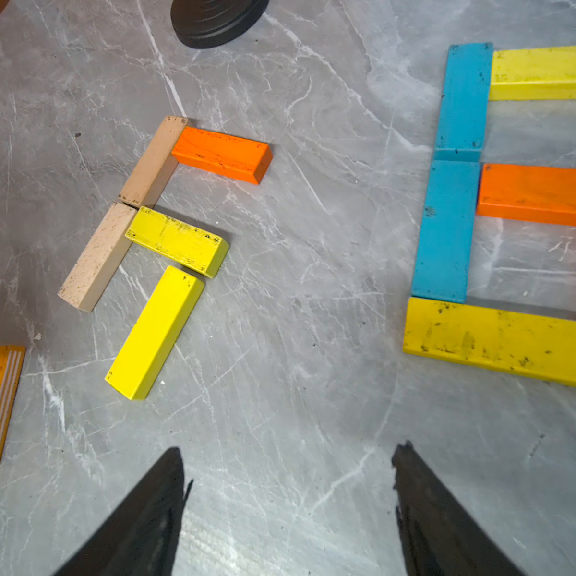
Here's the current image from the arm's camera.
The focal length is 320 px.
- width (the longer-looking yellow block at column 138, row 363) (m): 0.033
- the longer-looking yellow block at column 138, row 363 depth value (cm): 23.1
